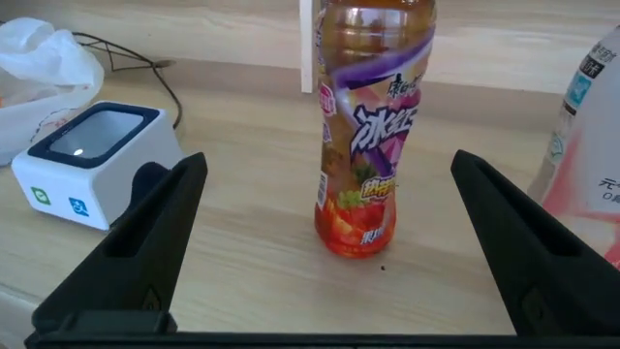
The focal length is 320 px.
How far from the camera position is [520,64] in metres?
0.454

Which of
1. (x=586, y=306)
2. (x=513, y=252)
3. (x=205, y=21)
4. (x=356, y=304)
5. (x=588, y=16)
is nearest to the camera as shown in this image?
(x=586, y=306)

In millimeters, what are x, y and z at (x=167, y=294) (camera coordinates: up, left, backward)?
(-32, 38, -84)

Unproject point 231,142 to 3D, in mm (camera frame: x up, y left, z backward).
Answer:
(42, 97, -388)

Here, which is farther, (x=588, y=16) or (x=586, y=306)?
(x=588, y=16)

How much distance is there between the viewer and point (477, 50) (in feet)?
1.498

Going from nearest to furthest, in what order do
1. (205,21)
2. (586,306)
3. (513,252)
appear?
(586,306), (513,252), (205,21)

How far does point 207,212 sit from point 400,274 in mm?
175

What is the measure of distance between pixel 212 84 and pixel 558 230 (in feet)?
1.766

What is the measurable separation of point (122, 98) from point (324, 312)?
1.587 ft

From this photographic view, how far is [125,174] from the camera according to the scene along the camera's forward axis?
0.898 feet

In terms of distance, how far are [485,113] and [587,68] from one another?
304mm

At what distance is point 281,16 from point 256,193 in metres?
0.370

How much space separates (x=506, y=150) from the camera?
1.177 feet

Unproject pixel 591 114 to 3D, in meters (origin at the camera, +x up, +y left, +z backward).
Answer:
(0.028, -0.131, -0.146)

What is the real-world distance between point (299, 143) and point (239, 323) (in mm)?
219

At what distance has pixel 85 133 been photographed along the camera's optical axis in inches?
11.55

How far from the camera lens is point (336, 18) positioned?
14.0 cm

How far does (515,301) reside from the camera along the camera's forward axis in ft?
0.276

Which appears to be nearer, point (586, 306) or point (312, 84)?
point (586, 306)

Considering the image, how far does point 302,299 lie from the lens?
223mm

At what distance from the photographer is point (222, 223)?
0.280 meters

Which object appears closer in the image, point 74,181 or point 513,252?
point 513,252
